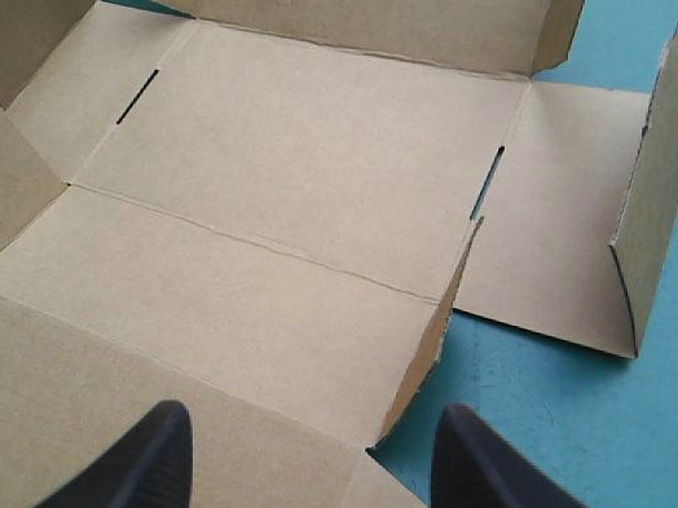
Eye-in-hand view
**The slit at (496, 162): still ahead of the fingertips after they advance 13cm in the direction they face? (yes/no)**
Yes.

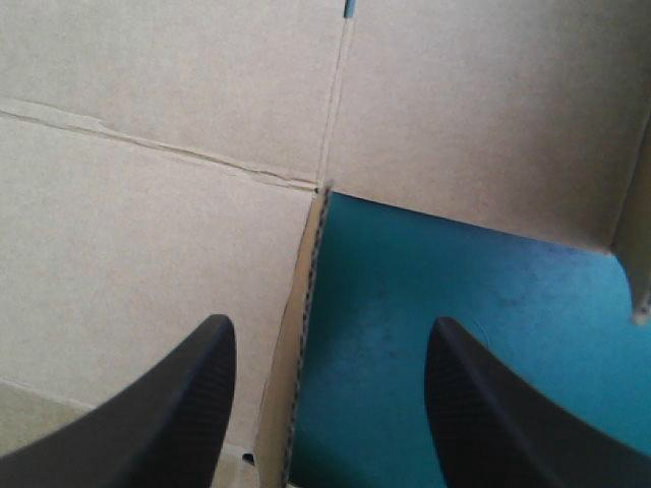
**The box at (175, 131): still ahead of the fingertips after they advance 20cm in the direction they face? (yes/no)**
No.

